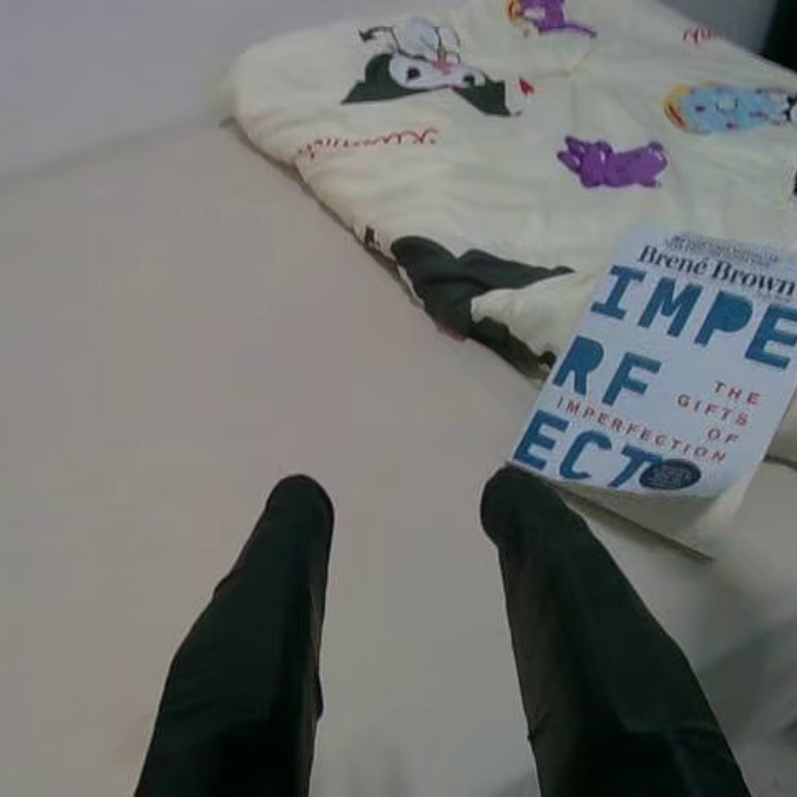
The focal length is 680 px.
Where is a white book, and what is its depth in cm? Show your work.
Location: (678, 381)
Edges: (582, 315), (784, 413)
Size in pixels = √((784 − 582)² + (413 − 315)²) = 225 px
Physical size ≈ 14.4 cm
Distance from the camera = focal length × physical size ÷ size in pixels = 680 × 14.4 ÷ 225 = 43.5 cm
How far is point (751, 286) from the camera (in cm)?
44.8
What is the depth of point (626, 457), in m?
0.442
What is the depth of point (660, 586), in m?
0.419
